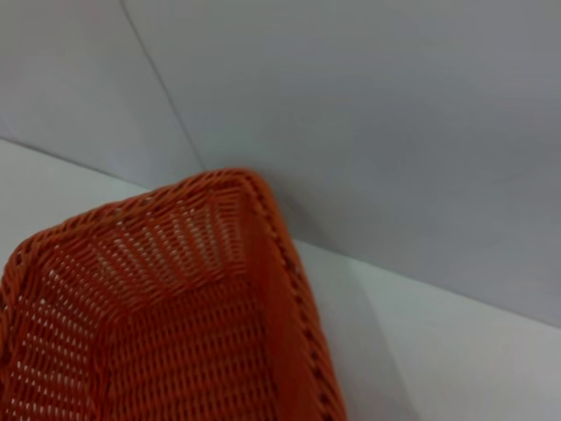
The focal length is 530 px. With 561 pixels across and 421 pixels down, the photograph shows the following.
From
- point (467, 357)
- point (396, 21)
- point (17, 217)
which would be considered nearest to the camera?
point (396, 21)

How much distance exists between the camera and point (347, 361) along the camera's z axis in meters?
0.389

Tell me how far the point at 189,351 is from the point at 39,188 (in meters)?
0.308

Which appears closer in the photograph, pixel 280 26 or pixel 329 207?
pixel 280 26

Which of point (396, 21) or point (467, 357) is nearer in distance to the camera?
point (396, 21)

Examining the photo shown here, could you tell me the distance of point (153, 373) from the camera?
43.0cm

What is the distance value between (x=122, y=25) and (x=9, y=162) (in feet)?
1.275

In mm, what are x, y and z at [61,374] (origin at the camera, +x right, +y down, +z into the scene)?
(-172, 125, 411)

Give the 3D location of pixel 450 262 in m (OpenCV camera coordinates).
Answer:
(0.114, 0.035, 0.368)

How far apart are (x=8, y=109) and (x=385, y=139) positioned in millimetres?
477

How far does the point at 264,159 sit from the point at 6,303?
0.211 metres

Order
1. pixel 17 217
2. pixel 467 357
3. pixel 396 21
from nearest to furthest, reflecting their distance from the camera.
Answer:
1. pixel 396 21
2. pixel 467 357
3. pixel 17 217

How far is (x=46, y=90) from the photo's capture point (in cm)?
51.4

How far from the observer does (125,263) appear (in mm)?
446

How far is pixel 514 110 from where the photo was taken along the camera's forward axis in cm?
25.4

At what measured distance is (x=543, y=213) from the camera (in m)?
0.291

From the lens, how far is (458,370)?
1.193 ft

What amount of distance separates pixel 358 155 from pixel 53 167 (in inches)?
17.33

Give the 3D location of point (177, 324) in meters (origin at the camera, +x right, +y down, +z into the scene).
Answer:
(-0.094, 0.097, 0.458)

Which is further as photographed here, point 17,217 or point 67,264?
point 17,217

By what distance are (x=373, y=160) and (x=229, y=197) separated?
13.2 cm

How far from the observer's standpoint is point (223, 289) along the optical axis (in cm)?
46.9

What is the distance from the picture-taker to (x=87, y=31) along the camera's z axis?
0.400 metres
